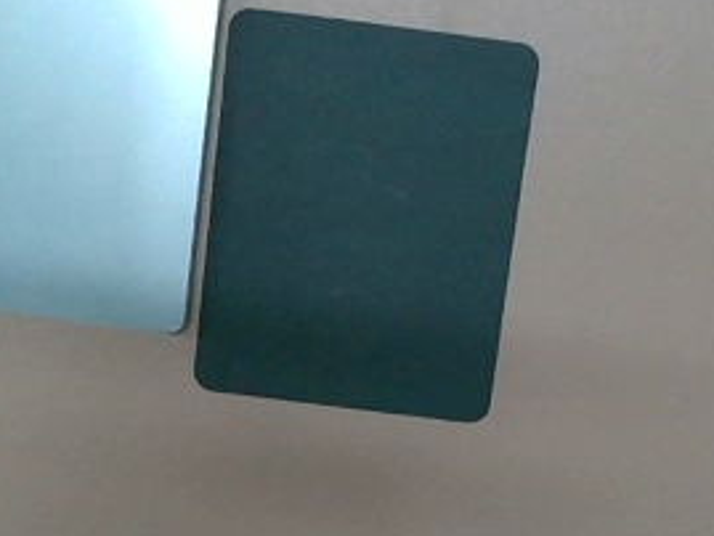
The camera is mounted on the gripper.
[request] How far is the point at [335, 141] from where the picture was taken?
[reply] 0.543 m
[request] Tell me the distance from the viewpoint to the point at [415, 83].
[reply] 0.536 m
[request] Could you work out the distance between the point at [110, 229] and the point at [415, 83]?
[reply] 0.177 m
